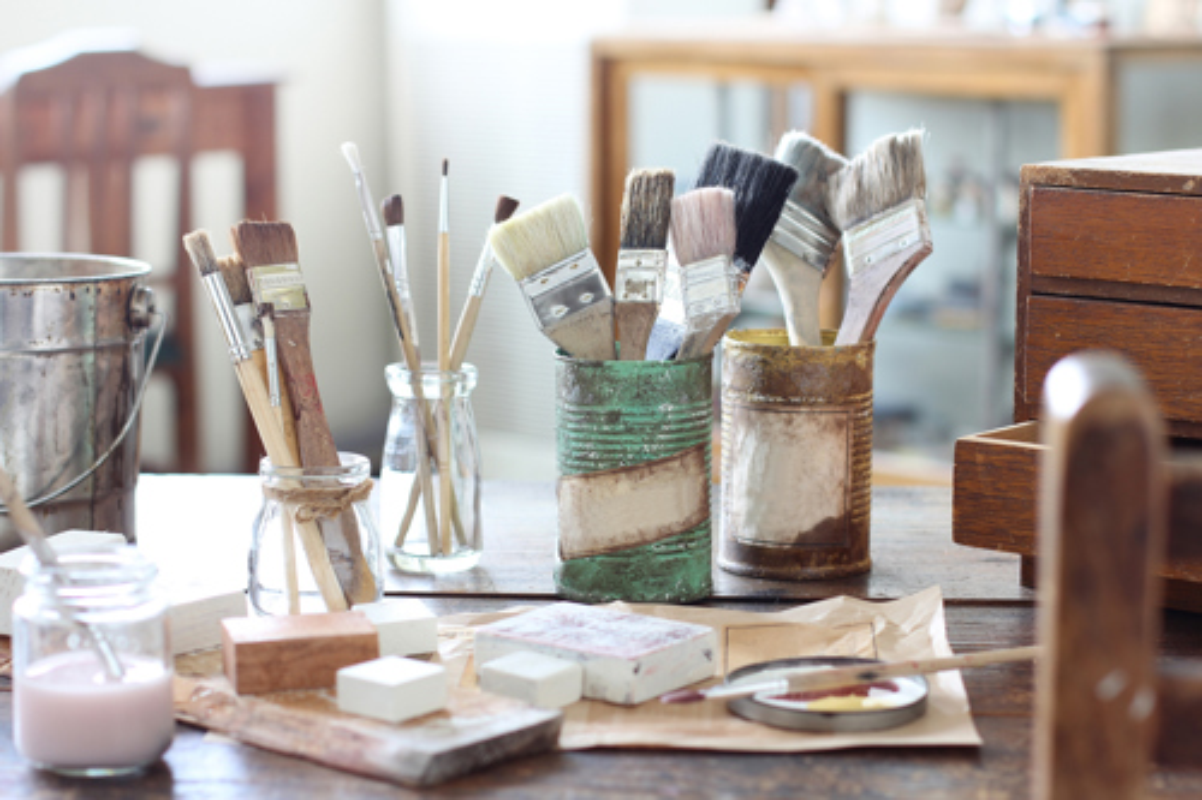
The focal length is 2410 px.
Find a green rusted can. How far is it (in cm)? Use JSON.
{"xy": [633, 479], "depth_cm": 108.2}
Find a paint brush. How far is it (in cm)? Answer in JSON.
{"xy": [445, 366], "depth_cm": 115.9}
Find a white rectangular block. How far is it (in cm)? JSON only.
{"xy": [607, 649], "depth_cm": 96.9}
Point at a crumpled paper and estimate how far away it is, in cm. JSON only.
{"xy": [763, 645], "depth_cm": 103.0}
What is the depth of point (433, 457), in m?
1.152
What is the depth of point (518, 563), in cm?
118.0
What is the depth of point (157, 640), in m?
0.917
